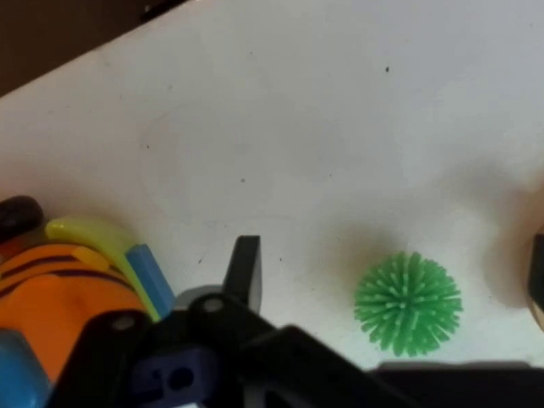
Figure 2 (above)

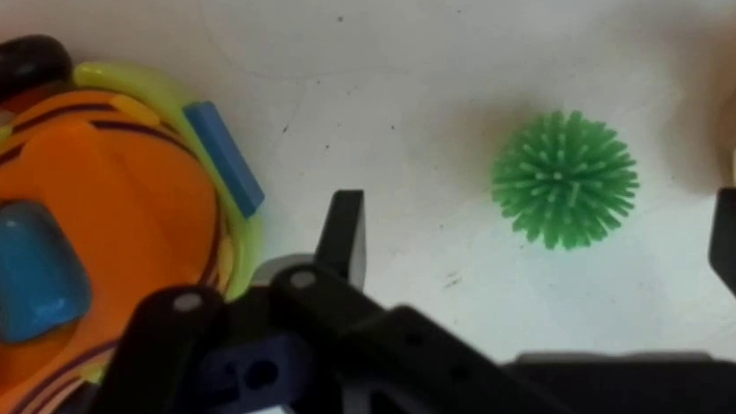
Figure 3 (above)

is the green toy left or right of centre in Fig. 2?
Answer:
Right.
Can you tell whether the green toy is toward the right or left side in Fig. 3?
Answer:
Right.
